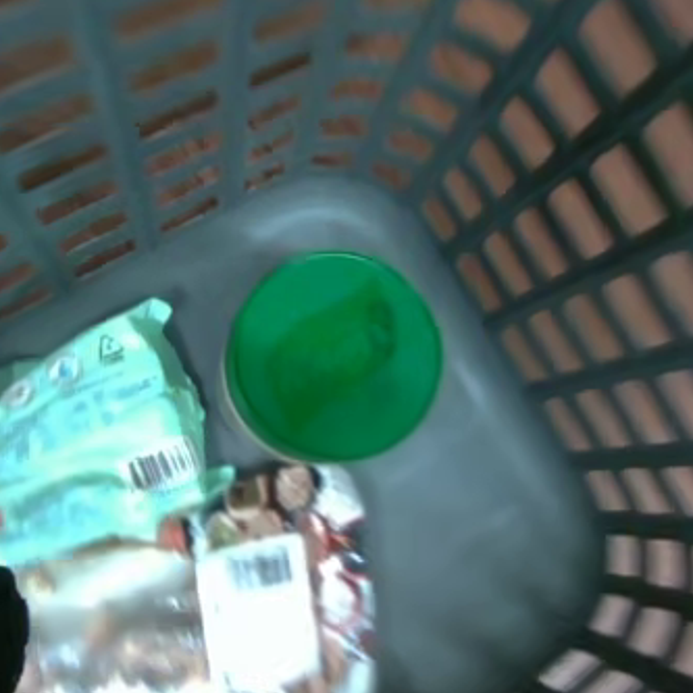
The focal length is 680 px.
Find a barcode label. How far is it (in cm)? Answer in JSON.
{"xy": [165, 469], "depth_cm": 25.3}
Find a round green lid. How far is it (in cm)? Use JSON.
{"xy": [331, 365], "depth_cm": 20.9}
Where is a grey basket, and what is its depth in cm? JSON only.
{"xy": [669, 180], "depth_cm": 18.2}
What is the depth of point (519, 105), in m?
0.211
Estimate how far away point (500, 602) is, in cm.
28.8
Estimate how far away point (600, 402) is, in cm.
25.6
